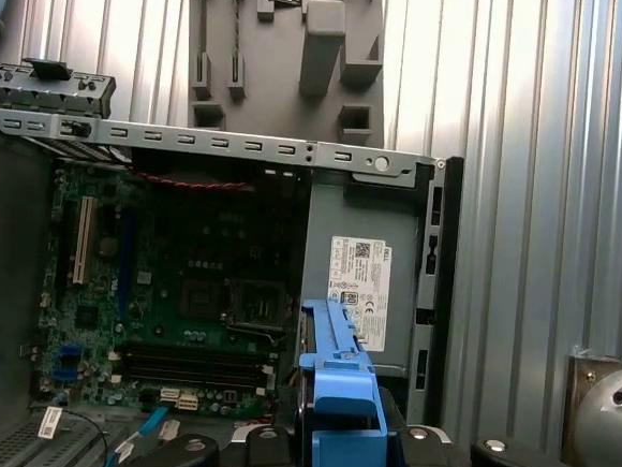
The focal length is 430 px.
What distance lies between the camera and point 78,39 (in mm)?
449

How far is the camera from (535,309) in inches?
18.39

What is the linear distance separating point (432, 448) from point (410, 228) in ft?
0.673

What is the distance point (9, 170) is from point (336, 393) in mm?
371

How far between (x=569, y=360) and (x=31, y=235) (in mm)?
574

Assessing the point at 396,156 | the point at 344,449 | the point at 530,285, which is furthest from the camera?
the point at 530,285

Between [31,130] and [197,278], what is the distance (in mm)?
201

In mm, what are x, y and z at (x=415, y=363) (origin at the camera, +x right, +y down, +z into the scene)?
(71, 88, 286)

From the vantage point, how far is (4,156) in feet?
1.153

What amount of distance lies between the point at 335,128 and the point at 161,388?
320 mm

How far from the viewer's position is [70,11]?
1.475ft

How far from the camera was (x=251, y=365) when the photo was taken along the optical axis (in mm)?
422

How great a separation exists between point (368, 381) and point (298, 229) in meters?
0.311

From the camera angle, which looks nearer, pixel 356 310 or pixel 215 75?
pixel 356 310

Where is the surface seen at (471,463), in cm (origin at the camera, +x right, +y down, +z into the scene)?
(4.1, 5.9, 10.7)

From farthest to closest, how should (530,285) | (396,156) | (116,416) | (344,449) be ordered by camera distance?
(530,285), (116,416), (396,156), (344,449)

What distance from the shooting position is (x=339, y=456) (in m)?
0.114

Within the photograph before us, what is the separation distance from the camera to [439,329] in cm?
28.6

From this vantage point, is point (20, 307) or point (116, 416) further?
point (116, 416)

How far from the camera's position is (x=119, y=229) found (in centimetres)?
42.0

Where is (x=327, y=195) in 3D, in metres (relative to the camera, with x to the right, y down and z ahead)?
(0.012, -0.026, 0.296)

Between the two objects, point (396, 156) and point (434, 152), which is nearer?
point (396, 156)

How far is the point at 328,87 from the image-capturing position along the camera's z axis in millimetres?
440
